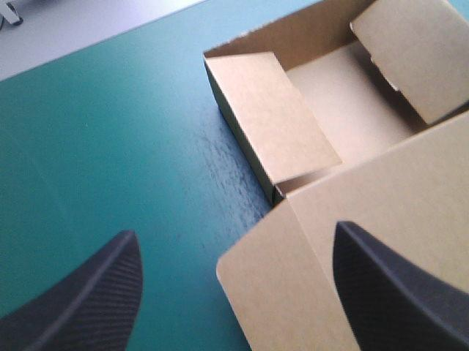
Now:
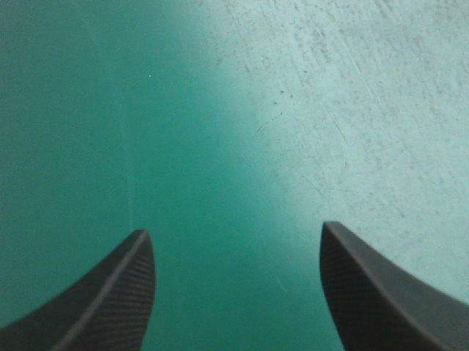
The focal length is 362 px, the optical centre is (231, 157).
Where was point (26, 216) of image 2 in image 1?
out of view
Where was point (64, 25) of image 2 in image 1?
[34, 202]
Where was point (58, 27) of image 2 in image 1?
[29, 203]
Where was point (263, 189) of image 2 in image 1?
out of view
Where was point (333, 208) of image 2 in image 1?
out of view
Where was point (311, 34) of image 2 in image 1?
[252, 217]
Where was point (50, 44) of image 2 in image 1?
[20, 221]
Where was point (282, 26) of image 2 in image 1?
[229, 209]
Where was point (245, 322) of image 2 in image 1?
out of view
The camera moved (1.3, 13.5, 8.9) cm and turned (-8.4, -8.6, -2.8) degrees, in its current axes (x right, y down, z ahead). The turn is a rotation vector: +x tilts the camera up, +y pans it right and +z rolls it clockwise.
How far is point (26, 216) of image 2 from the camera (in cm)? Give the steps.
In image 1: out of view, so can't triangulate
Estimated depth ≈ 38.2 cm
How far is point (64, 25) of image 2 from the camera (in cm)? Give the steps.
In image 1: (34, 202)
Lens distortion: small
Without the rotation = (34, 202) rotated by (8.4, 8.6, 2.8) degrees = (100, 140)
Disparity in y = 140 − 25 = 115 px
Pixels from centre = 140 − 157 = -17 px
Depth = (focal length × move down − pixels from centre × move ahead) ÷ disparity = (362 × 13.5 − (-17) × 8.9) ÷ 115 = (4887 − (-151.3)) ÷ 115 = 5038.3 ÷ 115 = 43.8 cm
